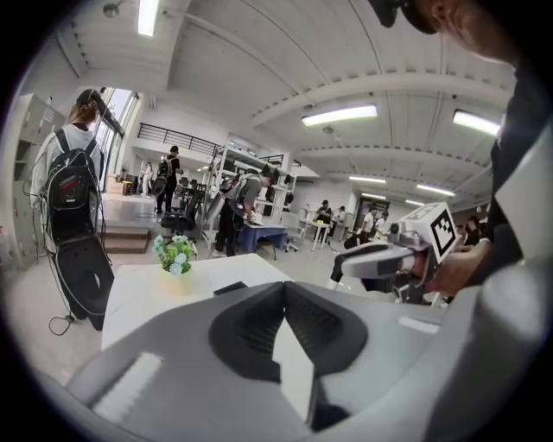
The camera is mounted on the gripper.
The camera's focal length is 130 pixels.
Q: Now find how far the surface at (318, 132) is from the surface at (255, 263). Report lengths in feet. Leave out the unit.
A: 10.7
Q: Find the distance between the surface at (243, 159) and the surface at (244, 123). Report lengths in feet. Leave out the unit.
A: 3.4
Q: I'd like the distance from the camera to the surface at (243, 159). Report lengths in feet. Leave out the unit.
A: 8.4
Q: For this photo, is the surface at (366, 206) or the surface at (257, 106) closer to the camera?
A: surface at (257, 106)
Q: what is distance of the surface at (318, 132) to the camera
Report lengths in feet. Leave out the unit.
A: 8.8
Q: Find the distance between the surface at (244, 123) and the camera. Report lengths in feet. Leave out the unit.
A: 8.8
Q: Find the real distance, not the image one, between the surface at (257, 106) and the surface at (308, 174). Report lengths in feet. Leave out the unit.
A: 11.8
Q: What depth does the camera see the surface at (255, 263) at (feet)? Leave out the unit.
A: 2.2
